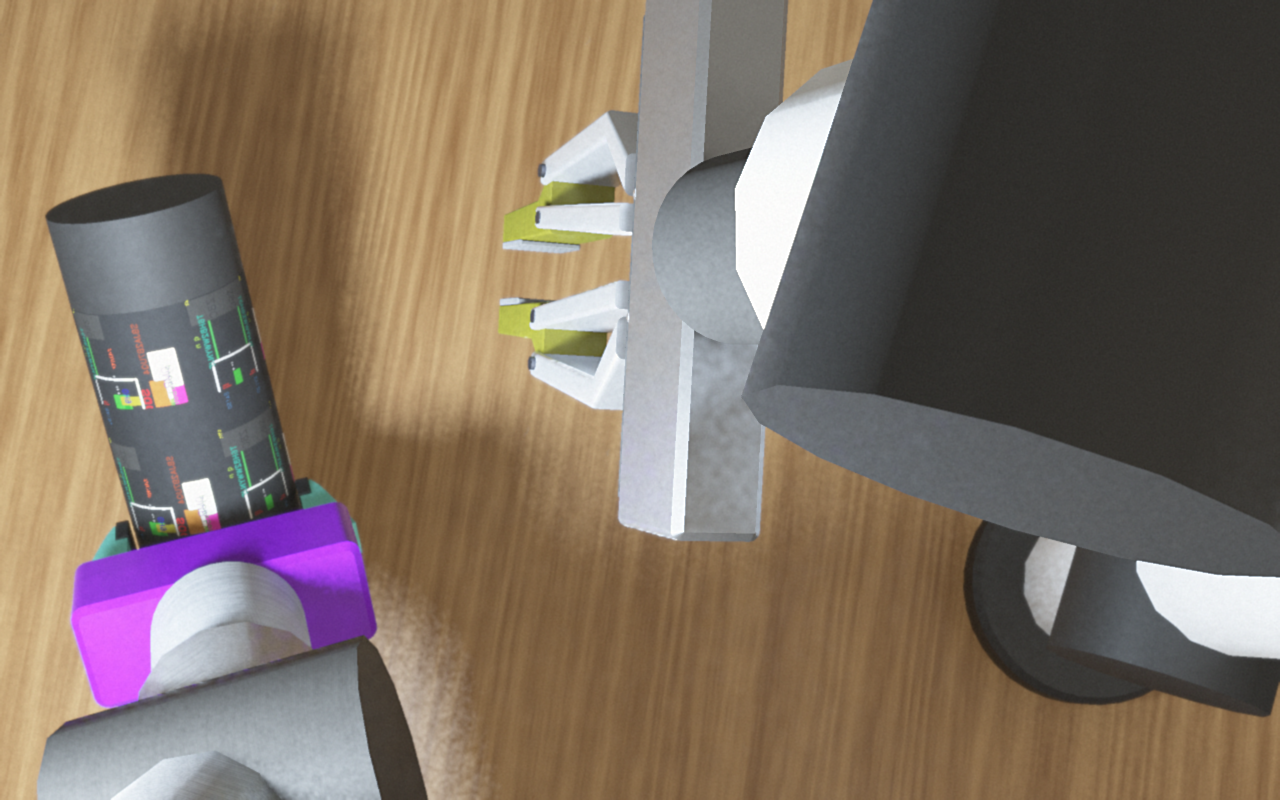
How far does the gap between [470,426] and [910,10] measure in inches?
26.24

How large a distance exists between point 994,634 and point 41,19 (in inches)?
25.17

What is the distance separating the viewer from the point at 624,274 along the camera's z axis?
0.926 metres

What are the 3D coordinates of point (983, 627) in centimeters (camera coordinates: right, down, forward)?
(18.0, 11.9, 86.1)

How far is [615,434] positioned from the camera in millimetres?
911

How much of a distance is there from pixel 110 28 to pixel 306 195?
154 mm

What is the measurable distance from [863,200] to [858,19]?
2.370ft

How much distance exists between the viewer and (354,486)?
0.908 meters

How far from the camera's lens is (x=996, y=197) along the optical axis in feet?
0.790

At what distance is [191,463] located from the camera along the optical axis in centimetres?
72.2

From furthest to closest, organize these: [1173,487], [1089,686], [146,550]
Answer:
[1089,686], [146,550], [1173,487]

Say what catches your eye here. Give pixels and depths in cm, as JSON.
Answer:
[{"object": "bottle", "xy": [174, 355], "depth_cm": 70.5}]

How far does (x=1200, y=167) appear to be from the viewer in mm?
236

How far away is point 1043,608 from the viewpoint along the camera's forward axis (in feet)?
2.728

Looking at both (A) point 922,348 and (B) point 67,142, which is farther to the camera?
(B) point 67,142

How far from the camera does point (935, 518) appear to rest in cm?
90.2

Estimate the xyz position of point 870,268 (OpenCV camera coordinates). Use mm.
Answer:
(35, -20, 250)

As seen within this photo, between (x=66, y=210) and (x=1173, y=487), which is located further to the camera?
(x=66, y=210)
